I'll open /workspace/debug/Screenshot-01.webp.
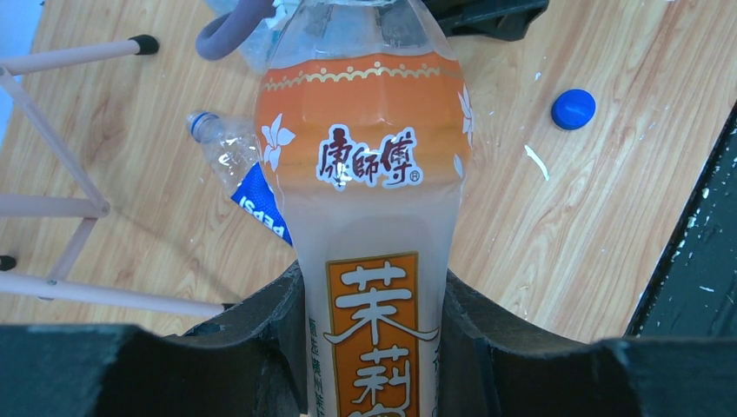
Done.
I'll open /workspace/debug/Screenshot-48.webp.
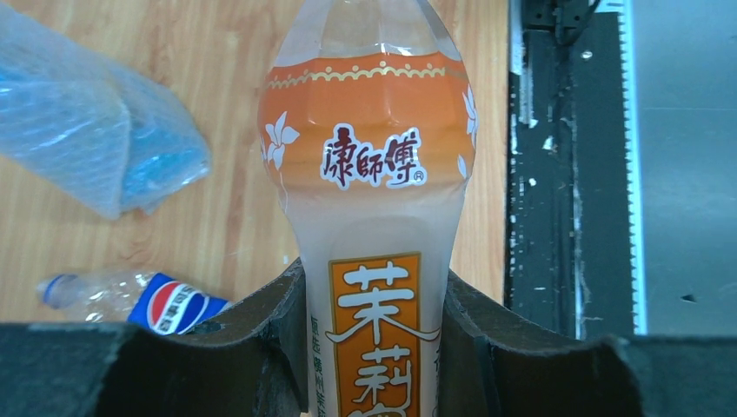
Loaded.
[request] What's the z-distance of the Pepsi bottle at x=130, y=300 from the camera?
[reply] 32.9 centimetres
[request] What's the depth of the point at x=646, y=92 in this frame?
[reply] 38.8 centimetres
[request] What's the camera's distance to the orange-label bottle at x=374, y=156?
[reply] 7.5 centimetres
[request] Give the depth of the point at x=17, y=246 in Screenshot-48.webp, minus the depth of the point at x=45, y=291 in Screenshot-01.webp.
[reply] 10.8 centimetres
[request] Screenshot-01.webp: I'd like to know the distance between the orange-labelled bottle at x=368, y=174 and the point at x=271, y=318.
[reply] 3.7 centimetres
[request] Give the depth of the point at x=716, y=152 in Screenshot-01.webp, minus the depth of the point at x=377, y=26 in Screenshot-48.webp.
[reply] 19.7 centimetres
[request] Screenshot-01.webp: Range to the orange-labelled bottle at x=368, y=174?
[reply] 7.7 centimetres
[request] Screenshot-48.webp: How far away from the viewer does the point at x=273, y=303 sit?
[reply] 8.6 centimetres
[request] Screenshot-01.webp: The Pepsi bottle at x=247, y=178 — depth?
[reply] 33.5 centimetres
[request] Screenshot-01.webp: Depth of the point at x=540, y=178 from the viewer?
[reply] 30.7 centimetres
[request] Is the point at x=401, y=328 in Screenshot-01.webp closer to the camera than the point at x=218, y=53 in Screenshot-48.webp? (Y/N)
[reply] Y
